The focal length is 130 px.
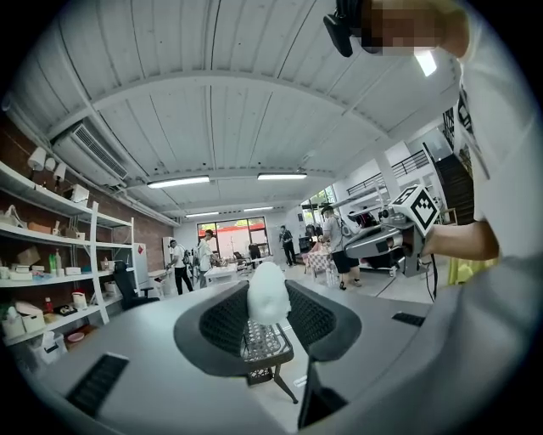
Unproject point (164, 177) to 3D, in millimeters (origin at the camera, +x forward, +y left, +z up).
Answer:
(2218, 2213, 841)

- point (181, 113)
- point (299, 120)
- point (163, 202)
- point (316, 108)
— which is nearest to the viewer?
point (181, 113)

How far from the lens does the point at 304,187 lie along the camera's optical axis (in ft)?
14.704

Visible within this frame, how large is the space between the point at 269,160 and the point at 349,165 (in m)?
2.287

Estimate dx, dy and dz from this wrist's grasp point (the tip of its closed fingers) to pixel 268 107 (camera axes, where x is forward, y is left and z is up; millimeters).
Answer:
(1288, 3, 1525)

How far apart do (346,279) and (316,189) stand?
3424 millimetres

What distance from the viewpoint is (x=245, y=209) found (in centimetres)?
485.6

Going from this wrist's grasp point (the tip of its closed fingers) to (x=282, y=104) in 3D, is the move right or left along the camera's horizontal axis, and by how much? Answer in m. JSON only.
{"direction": "right", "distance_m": 0.190}

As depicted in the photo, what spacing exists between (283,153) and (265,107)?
1151 millimetres

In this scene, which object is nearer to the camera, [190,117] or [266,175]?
[190,117]

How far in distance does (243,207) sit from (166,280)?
3638 millimetres

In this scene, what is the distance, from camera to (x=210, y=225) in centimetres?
487.4

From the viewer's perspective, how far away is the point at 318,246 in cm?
375.6

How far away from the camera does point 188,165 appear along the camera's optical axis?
2212mm

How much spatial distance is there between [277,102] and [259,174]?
1.382 metres

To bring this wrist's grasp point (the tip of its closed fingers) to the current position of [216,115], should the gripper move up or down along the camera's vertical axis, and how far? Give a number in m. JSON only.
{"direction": "up", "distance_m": 1.409}

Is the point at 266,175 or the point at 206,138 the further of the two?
the point at 266,175

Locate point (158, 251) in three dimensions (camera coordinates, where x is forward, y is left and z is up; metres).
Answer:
(3.584, 3.849, -1.210)

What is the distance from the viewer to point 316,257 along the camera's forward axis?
7.896ft

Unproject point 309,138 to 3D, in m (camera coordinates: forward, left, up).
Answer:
(2.103, -0.767, 1.484)

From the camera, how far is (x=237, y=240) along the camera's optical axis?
16.330 ft

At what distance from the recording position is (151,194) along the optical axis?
2.810 metres

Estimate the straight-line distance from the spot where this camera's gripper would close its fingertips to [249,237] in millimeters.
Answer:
5094

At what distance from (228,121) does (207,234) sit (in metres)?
2.307

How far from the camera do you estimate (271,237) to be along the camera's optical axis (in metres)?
5.137

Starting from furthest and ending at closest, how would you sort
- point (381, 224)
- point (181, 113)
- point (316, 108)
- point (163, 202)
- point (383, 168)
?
point (163, 202) → point (383, 168) → point (316, 108) → point (181, 113) → point (381, 224)

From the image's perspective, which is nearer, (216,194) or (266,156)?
(266,156)
